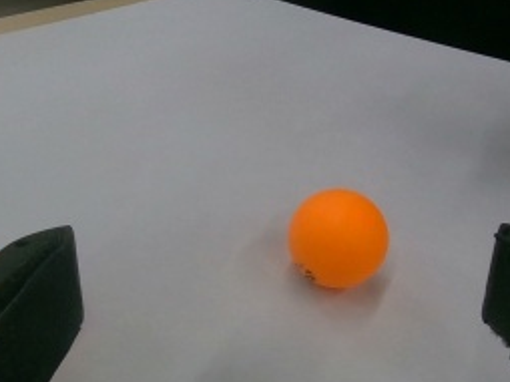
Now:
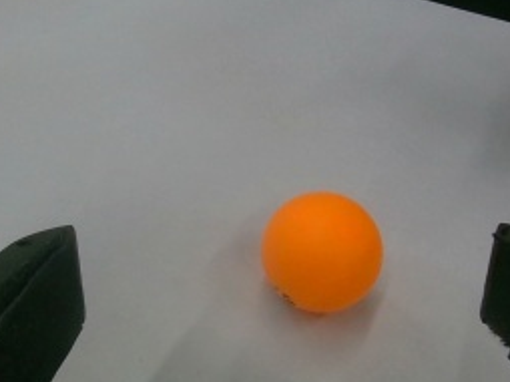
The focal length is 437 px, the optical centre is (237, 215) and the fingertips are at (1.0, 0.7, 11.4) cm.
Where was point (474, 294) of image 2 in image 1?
[476, 292]
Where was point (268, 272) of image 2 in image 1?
[293, 255]
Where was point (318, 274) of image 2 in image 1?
[336, 252]
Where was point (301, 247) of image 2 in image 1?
[322, 230]
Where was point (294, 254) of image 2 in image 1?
[316, 236]
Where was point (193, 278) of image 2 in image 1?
[228, 264]
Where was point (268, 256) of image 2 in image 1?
[293, 240]
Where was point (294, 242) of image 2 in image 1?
[316, 226]
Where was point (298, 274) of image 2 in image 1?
[319, 254]
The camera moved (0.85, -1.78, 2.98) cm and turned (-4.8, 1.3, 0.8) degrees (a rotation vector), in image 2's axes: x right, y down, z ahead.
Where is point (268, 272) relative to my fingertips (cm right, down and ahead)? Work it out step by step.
Match in image 1: (293, 255)
Lens distortion: small
Corrected for the turn = (293, 255) rotated by (4.8, -1.3, -0.8) degrees = (283, 218)
Disparity in y = 218 − 272 = -54 px
Pixels from centre = 218 − 215 = 3 px
Depth = (focal length × move down − pixels from centre × move ahead) / disparity = (437 × (-1.78) − 3 × 2.98) / (-54) = (-777.86 − 8.94) / (-54) = -786.8 / (-54) = 14.6 cm
Right of the camera = (x − centre x) × depth / focal length = (268 − 237) × 14.6 / 437 = 1.0 cm
Down from the camera = (y − centre y) × depth / focal length = (272 − 215) × 14.6 / 437 = 1.9 cm
Offset = (right, down, depth) − fingertips = (1.0, 1.9, 14.6) − (1.0, 0.7, 11.4) = (0.0, 1.2, 3.2) cm
Between the fingers? no
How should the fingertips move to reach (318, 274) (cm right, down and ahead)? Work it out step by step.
Match in image 1: (336, 252)
Lens distortion: small
Corrected for the turn = (336, 252) rotated by (4.8, -1.3, -0.8) degrees = (326, 214)
Disparity in y = 214 − 274 = -60 px
Pixels from centre = 214 − 215 = -1 px
Depth = (focal length × move down − pixels from centre × move ahead) / disparity = (437 × (-1.78) − (-1) × 2.98) / (-60) = (-777.86 − (-2.98)) / (-60) = -774.88 / (-60) = 12.9 cm
Right of the camera = (x − centre x) × depth / focal length = (318 − 237) × 12.9 / 437 = 2.4 cm
Down from the camera = (y − centre y) × depth / focal length = (274 − 215) × 12.9 / 437 = 1.7 cm
Offset = (right, down, depth) − fingertips = (2.4, 1.7, 12.9) − (1.0, 0.7, 11.4) = (1.4, 1.0, 1.5) cm
Between the fingers? maybe
